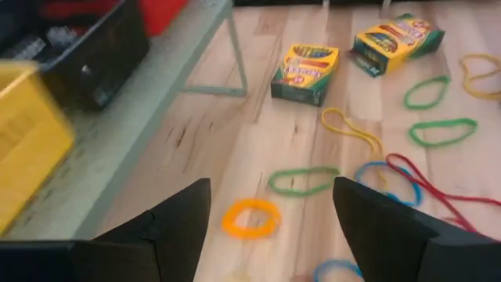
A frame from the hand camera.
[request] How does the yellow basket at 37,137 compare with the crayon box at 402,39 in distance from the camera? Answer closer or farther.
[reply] closer
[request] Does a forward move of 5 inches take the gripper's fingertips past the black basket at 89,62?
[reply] yes
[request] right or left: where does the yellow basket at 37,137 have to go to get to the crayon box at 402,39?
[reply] right
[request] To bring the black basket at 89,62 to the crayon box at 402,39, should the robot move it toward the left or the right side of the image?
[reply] right
